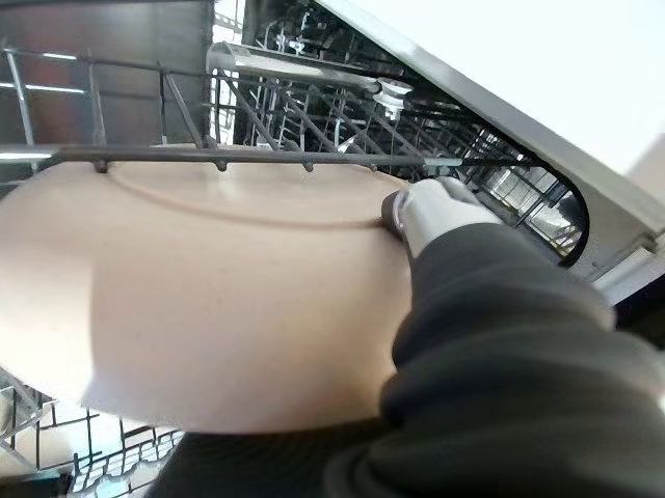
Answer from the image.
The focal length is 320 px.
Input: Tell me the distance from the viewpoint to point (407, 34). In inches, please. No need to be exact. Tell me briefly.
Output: I'd estimate 7 in.
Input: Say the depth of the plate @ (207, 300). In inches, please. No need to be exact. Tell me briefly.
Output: Looks like 3 in.
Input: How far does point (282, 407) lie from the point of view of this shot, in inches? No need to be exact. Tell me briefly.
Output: Somewhere near 3 in.
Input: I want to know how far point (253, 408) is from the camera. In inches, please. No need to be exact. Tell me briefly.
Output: Its depth is about 3 in.
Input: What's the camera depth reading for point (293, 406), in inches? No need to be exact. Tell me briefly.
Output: Close to 3 in.
